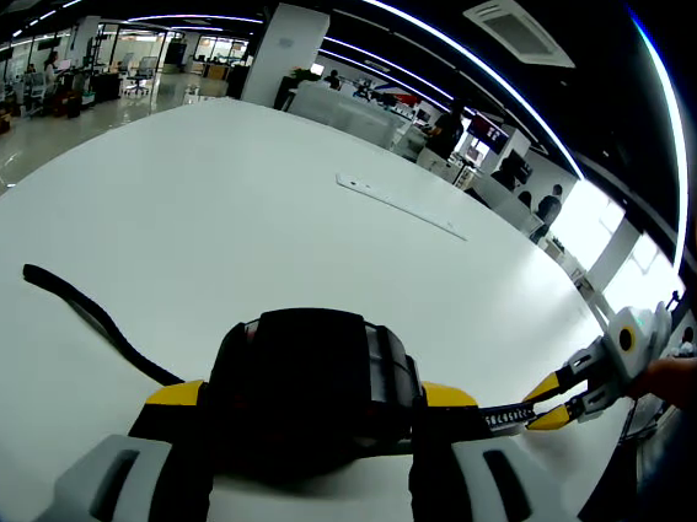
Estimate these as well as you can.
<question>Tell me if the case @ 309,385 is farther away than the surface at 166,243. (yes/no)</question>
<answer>No.</answer>
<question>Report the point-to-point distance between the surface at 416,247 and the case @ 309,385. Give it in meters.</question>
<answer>0.324 m.</answer>
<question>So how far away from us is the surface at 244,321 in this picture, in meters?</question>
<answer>0.162 m.</answer>
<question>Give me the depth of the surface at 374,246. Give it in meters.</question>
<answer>0.315 m.</answer>
